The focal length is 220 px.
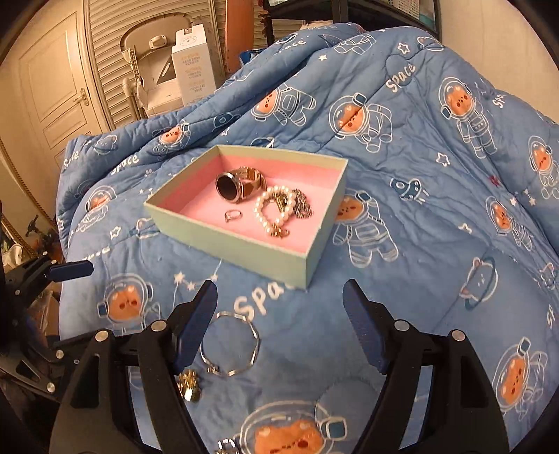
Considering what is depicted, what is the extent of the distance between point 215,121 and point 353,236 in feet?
1.06

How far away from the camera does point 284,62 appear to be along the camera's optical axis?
0.33 meters

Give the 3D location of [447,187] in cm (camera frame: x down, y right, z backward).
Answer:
(-5.6, 24.6, -24.0)

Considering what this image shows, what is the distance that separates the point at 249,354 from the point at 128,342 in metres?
0.10

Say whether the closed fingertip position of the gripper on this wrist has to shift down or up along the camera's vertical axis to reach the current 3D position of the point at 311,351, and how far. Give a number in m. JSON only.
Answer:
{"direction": "down", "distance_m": 0.059}

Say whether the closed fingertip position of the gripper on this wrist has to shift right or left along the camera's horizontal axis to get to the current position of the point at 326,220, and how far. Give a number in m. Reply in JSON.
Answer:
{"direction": "right", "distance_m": 0.040}

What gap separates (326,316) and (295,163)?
189mm

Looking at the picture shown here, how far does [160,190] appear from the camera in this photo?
0.23 meters

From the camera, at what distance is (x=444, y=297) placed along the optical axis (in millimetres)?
148

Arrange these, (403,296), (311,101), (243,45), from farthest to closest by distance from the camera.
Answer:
(243,45), (311,101), (403,296)

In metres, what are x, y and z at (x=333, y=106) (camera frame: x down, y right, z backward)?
(-0.188, 0.086, -0.296)

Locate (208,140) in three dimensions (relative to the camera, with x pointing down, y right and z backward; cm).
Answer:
(-17.3, -14.4, -39.7)

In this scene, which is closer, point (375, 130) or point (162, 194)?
point (162, 194)

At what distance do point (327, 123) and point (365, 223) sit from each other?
0.606ft

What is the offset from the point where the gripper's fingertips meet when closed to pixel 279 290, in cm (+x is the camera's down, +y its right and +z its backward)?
(2.0, -0.1, -5.2)

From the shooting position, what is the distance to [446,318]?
0.14m

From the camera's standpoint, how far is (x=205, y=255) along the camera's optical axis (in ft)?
0.71

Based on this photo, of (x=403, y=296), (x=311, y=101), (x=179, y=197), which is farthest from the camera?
(x=311, y=101)

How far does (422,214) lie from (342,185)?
0.11 meters

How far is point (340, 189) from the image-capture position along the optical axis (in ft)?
0.72

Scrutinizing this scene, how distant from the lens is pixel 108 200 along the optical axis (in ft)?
0.98

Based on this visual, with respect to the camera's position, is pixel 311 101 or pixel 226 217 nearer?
pixel 226 217

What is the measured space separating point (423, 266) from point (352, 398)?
138 mm

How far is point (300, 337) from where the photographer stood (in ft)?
0.49

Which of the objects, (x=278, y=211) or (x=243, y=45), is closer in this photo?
(x=278, y=211)

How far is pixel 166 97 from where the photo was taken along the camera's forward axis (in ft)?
3.20

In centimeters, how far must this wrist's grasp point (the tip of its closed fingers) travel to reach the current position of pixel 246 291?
6.6
